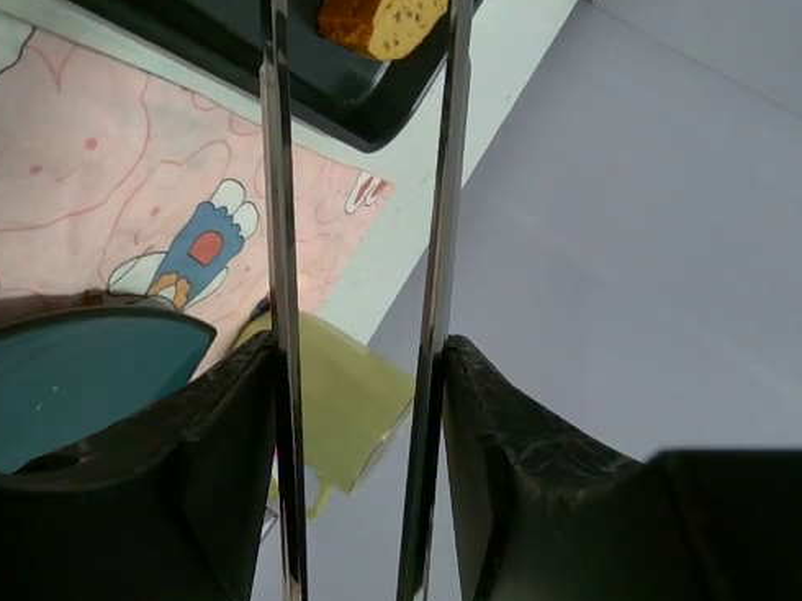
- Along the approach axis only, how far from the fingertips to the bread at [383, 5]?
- Still 0.175 meters.
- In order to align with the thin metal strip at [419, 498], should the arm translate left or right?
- Right, no doubt.
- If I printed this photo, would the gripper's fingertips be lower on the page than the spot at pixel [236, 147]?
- Yes.
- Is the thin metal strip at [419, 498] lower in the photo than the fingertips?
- Yes.
